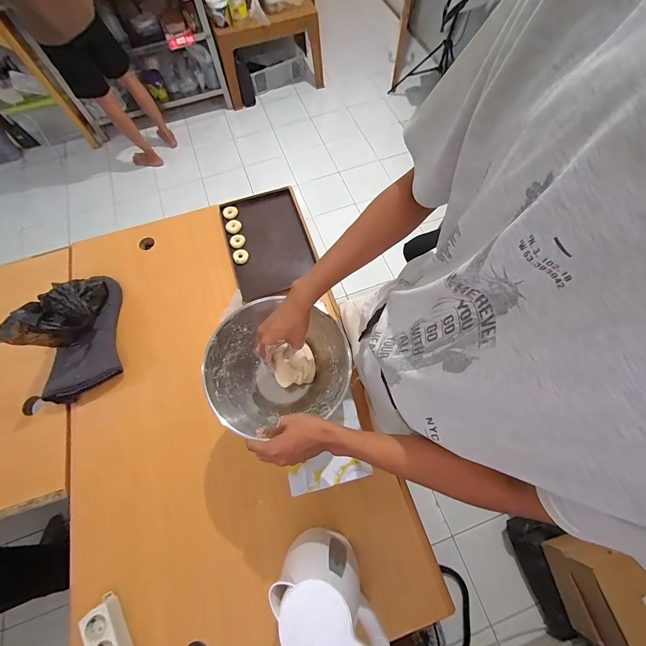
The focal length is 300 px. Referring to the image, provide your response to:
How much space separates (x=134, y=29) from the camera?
166.2 cm

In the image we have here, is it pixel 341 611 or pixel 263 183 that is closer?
pixel 341 611

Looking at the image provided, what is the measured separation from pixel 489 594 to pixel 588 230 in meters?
1.571

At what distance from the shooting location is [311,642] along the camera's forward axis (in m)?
0.414

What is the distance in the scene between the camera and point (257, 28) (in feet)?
6.041

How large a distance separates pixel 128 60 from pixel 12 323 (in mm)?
1721

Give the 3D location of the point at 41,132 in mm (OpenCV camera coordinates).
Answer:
(-1752, -1186, 1841)

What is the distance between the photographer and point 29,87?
1.640m

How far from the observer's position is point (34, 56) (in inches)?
60.16

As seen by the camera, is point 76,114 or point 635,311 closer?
point 635,311

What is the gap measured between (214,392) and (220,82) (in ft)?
7.361

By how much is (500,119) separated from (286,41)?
2.565m

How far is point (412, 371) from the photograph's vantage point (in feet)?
1.202

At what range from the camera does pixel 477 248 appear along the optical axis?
27.5 cm

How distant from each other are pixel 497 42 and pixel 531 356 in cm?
25.8

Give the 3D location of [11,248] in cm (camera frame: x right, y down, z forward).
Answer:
(-185.2, -44.2, 175.8)

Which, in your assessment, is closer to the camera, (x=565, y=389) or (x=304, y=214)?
(x=565, y=389)

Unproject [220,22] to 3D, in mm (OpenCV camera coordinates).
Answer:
(-602, -1774, 1747)

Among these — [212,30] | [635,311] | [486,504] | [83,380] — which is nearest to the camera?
[635,311]

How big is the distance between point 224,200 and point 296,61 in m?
1.179

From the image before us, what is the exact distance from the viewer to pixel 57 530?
3.892 feet

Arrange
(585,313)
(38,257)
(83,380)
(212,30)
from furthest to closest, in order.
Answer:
(212,30), (38,257), (83,380), (585,313)

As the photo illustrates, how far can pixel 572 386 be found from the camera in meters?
0.195
